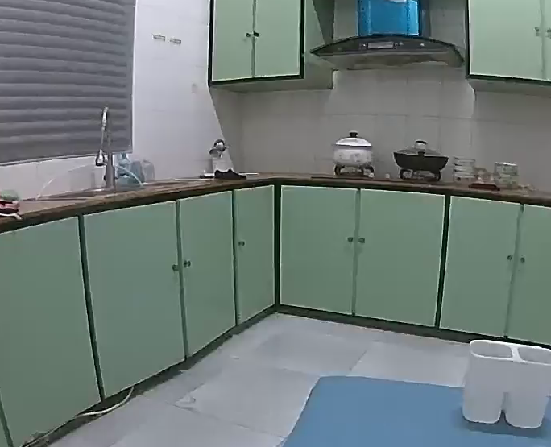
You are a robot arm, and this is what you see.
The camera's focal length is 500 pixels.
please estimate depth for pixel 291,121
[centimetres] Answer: Maybe 326.0 cm.
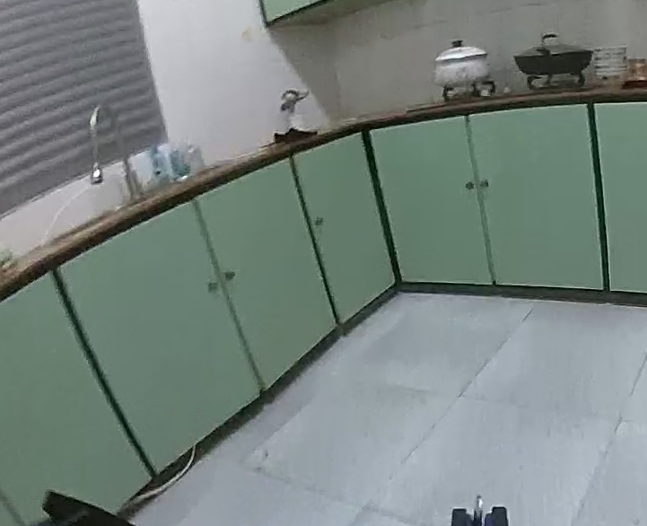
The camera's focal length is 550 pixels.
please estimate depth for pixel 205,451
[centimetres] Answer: Maybe 169.7 cm.
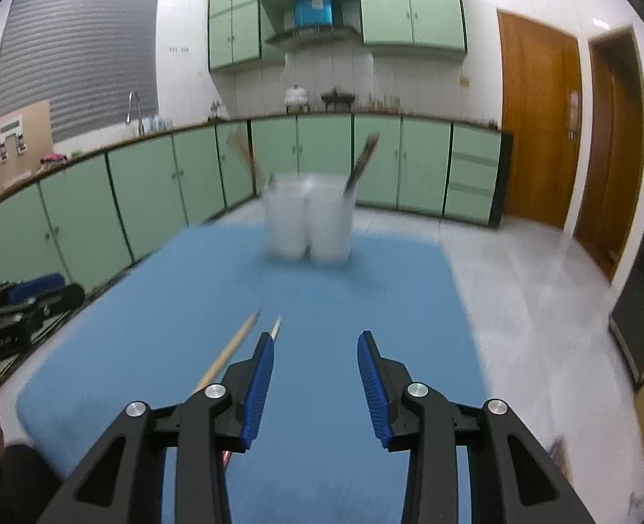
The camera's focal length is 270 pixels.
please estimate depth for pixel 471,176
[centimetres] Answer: Maybe 170.0 cm.
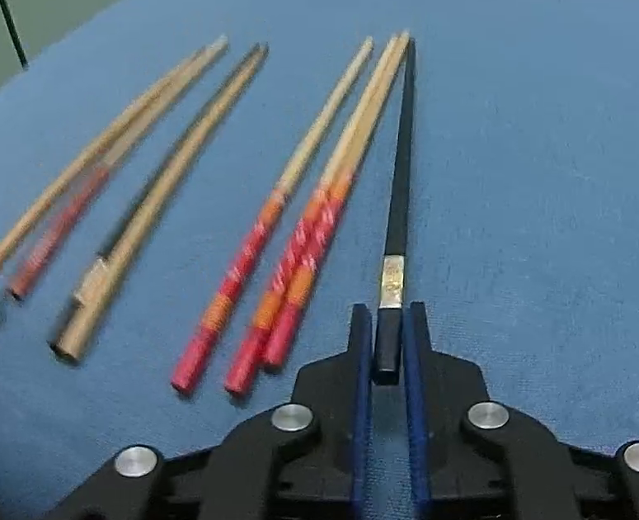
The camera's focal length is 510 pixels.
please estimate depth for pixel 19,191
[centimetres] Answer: Maybe 24.4 cm.
